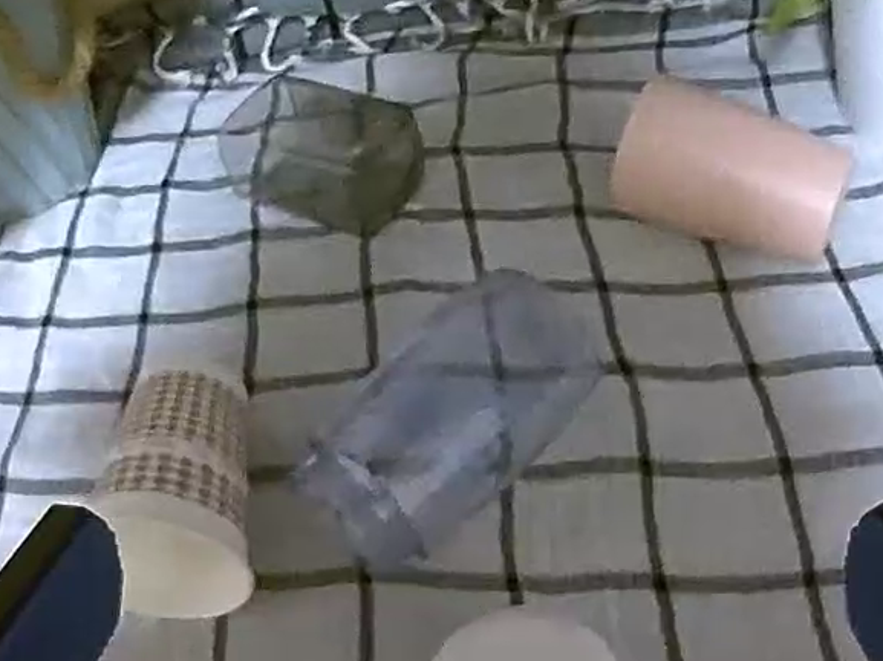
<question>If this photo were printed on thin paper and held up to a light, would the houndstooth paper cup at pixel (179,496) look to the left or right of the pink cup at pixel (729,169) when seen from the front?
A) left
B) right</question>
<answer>A</answer>
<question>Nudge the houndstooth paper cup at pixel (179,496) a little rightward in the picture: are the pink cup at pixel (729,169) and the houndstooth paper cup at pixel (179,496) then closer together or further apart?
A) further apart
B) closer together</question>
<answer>B</answer>
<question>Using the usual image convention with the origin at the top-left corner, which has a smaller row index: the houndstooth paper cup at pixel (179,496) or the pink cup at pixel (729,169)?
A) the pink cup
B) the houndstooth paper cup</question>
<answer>A</answer>
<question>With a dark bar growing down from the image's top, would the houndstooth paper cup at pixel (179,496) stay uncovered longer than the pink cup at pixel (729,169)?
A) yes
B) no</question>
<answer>A</answer>
